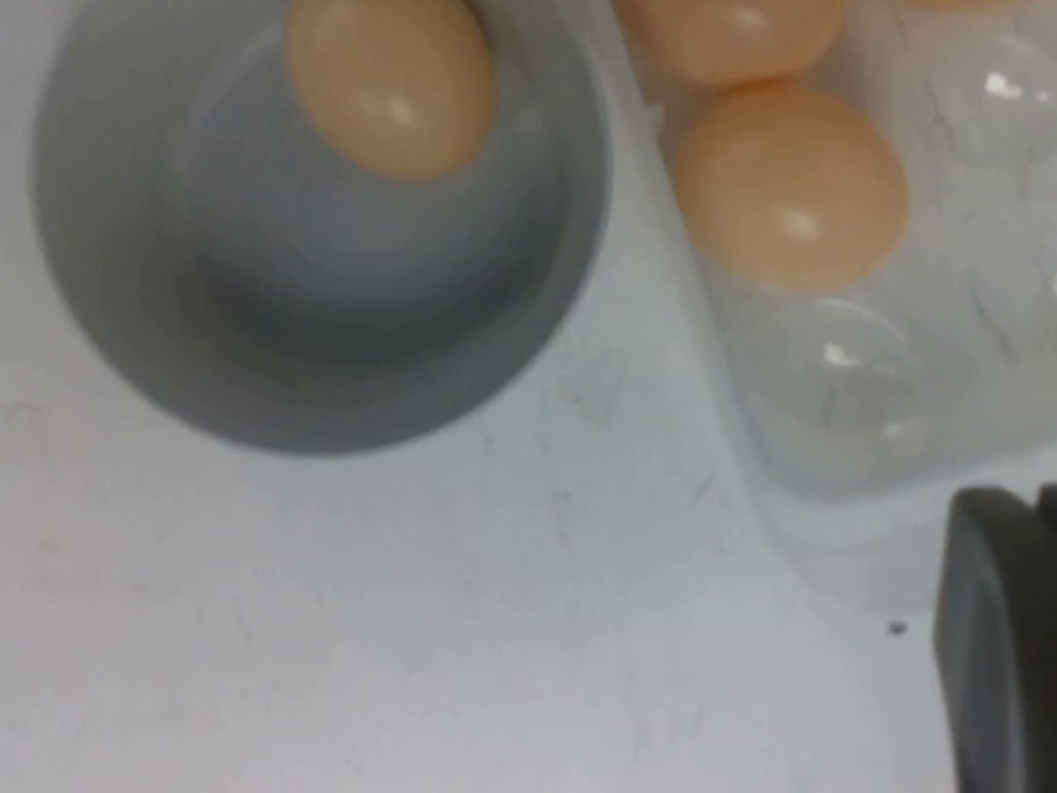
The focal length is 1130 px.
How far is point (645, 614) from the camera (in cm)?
28.6
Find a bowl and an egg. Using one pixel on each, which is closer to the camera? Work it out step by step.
Bowl: at (304, 304), depth ≈ 29.0 cm
Egg: at (387, 49), depth ≈ 25.8 cm
Compare the depths: 25.8 < 29.0
Closer: egg
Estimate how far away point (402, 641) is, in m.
0.29
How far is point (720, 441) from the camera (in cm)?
28.8
